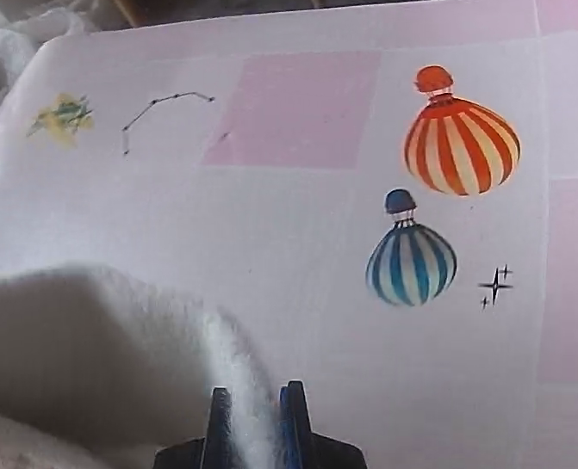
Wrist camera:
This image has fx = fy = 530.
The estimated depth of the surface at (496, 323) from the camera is 21 centimeters.
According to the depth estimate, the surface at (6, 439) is 15 centimeters from the camera.
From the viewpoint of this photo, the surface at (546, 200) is 23 centimeters away.
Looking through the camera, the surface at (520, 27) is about 28 centimeters away.
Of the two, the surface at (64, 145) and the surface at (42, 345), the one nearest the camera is the surface at (42, 345).
